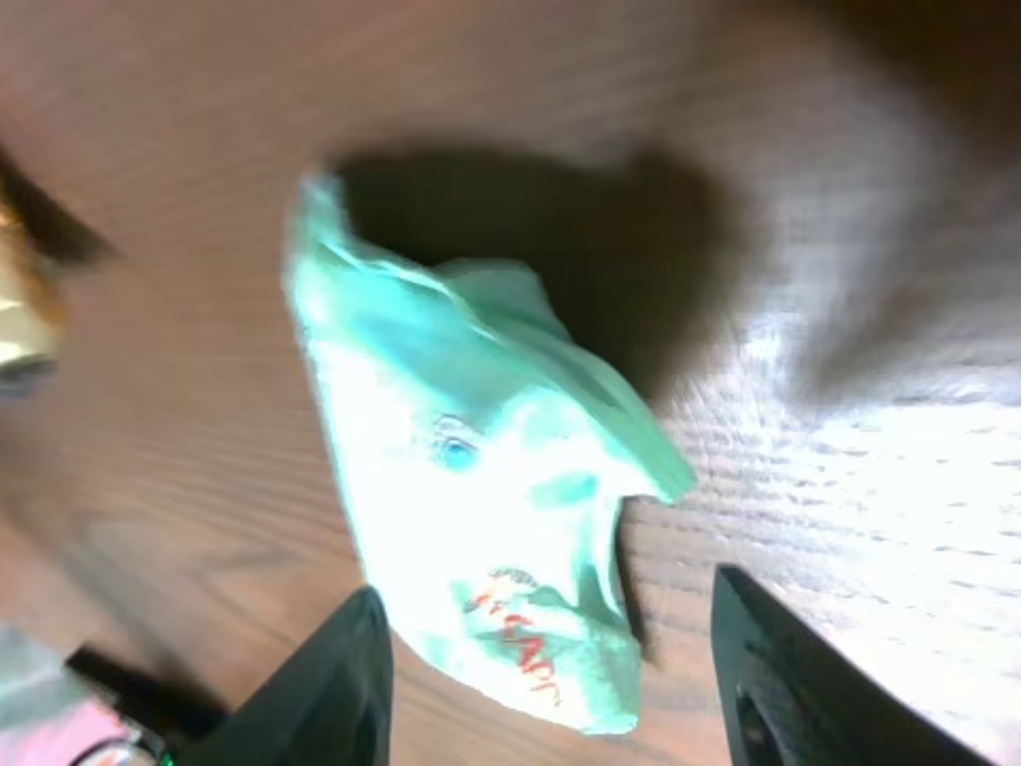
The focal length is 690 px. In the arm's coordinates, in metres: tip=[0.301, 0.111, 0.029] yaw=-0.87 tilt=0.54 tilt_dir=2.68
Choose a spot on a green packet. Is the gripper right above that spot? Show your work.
Green packet: at (496, 437)
Spot straight below the gripper: (596, 525)
Error right in the picture: about -0.014 m
Error up in the picture: about 0.019 m
Picture right, in the arm's axes = (cos(yaw), sin(yaw)) = (cos(-0.87), sin(-0.87)) = (0.645, -0.764)
Picture up, in the arm's axes = (-sin(yaw), cos(yaw)) = (0.764, 0.645)
Move = error right * picture right + error up * picture up = -0.014 * (0.645, -0.764) + 0.019 * (0.764, 0.645) = (0.005, 0.023) m
New position = tip + move = (0.301, 0.111) + (0.005, 0.023) = (0.306, 0.134) m
Distance to move = sqrt(0.005^2 + 0.023^2) = 0.024 m
Lined up (within 0.02 m)? 0.024 >= 0.02, so no
